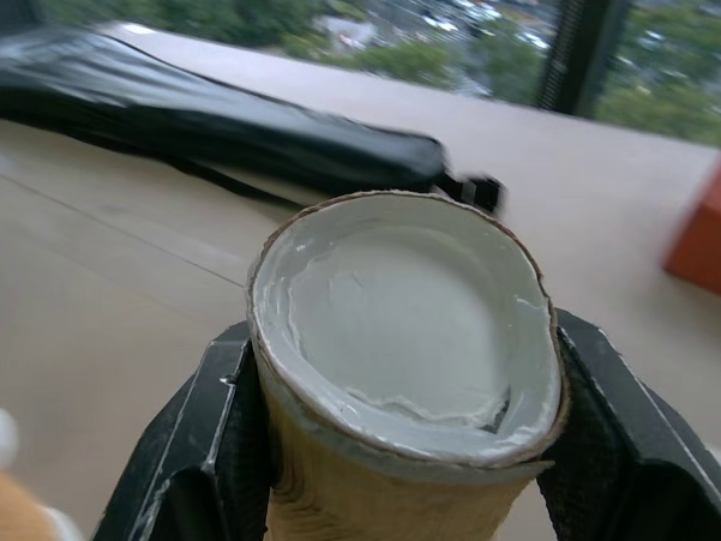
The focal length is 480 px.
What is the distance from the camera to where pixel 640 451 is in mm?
58

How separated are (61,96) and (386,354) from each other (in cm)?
46.3

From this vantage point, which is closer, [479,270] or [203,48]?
[479,270]

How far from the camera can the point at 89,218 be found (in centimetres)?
33.2

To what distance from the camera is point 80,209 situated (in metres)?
0.34

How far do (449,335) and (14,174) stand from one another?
1.420 ft

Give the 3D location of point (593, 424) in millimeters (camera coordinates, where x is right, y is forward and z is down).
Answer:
(31, 64, 21)

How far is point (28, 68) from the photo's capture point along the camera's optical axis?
1.537 feet

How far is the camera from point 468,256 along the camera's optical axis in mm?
81

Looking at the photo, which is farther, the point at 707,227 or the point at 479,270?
the point at 707,227

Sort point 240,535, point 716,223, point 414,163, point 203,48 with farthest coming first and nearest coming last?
point 203,48, point 414,163, point 716,223, point 240,535

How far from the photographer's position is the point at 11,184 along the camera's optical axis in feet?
1.19

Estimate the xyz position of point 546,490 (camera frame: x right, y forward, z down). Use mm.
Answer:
(30, 76, 35)

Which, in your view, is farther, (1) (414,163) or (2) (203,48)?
(2) (203,48)

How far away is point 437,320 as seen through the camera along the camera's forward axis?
0.247 ft

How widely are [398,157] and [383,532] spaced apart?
308mm

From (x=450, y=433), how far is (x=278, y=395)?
2.3 centimetres

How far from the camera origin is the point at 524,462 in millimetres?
61

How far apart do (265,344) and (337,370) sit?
0.43 inches

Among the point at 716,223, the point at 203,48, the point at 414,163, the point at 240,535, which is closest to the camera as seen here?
the point at 240,535

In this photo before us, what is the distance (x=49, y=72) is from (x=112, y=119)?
0.15 m

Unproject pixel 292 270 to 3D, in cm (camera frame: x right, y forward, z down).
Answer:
(-1.1, 7.7, 0.0)

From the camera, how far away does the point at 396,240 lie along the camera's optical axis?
83mm
